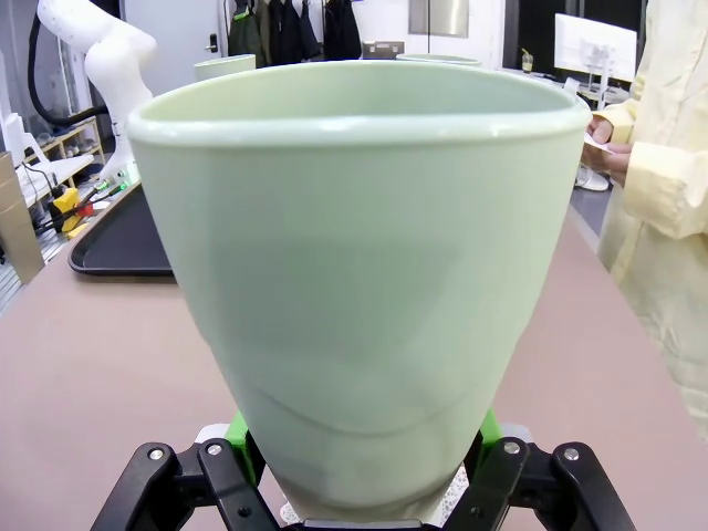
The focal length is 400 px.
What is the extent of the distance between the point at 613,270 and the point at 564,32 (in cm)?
261.9

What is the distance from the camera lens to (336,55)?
136.23 inches

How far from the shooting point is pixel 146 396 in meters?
0.232

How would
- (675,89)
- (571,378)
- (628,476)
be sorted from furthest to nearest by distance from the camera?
(675,89) → (571,378) → (628,476)

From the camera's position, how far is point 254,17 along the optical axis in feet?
10.626

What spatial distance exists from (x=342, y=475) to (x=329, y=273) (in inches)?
2.35

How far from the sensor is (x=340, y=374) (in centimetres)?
6.9

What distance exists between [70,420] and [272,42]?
13.135ft

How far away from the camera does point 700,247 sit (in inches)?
13.52

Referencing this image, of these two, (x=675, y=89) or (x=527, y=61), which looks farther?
(x=527, y=61)

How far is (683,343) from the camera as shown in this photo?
0.388m

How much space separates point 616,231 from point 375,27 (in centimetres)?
388.3

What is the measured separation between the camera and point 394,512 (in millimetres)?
108

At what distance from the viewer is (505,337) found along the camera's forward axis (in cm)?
7.5

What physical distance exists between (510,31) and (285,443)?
4.583m

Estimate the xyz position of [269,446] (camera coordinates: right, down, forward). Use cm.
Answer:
(-2.2, 4.2, 9.5)

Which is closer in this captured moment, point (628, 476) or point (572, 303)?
point (628, 476)

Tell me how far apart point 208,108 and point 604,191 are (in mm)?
3225

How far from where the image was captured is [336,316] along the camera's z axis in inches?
2.49

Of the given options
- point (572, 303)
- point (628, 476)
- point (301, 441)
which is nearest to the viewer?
point (301, 441)

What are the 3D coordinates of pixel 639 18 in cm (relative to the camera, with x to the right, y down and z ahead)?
(326.8, -299.8, 302.5)

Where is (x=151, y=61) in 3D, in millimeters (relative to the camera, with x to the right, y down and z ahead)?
(-478, -510, 758)

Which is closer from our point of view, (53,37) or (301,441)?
(301,441)
